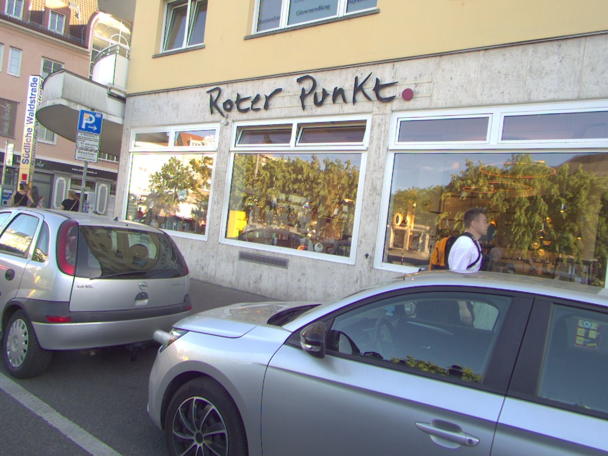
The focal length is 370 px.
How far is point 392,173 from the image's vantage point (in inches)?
249

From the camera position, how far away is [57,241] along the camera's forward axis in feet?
10.9

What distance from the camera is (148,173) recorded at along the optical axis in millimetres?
10724

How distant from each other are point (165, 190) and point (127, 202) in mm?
1393

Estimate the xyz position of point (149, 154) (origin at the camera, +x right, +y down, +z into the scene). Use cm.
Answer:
(-399, -182, 977)

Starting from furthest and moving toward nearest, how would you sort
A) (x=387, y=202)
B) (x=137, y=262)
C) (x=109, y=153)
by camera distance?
(x=109, y=153), (x=387, y=202), (x=137, y=262)

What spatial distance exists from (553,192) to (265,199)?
42.5ft

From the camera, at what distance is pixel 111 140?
12792 millimetres

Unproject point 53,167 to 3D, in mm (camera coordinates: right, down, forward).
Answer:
(-15824, -3669, 23954)

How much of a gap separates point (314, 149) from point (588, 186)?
23.4ft

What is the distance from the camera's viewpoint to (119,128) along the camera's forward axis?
1069cm

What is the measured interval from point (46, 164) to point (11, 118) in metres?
2.98

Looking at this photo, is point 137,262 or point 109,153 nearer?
point 137,262

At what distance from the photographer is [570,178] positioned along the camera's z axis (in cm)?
1139

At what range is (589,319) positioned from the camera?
4.93 ft

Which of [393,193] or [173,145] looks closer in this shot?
[393,193]

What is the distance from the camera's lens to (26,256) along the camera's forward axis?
11.3 feet

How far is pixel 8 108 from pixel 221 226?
2225 cm

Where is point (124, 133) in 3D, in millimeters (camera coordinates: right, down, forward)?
(-4857, -2472, 10288)

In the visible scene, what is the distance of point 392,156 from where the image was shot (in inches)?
252

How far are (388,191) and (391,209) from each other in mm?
384

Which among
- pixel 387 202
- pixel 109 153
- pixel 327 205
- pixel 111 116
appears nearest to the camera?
pixel 387 202

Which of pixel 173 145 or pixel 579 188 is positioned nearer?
pixel 173 145
